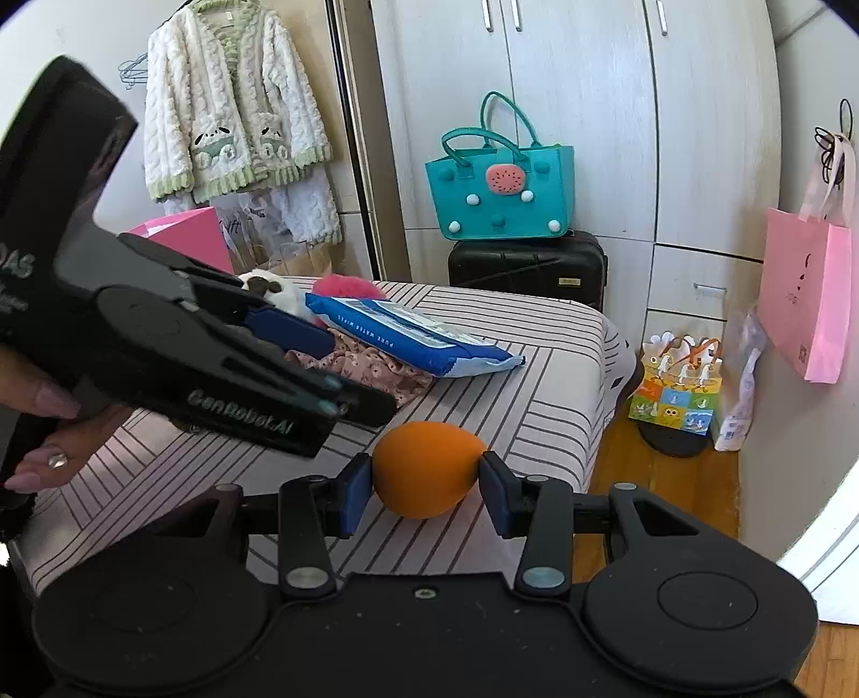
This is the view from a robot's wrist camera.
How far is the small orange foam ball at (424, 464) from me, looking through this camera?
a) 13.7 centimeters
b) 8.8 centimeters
a
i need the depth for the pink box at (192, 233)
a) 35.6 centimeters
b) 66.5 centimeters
a
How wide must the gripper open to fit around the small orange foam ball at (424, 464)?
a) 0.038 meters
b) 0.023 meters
a
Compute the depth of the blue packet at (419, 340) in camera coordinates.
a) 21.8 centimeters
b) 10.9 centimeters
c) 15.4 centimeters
a
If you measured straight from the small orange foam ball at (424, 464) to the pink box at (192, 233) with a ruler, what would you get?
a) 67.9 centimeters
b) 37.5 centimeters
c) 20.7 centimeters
b
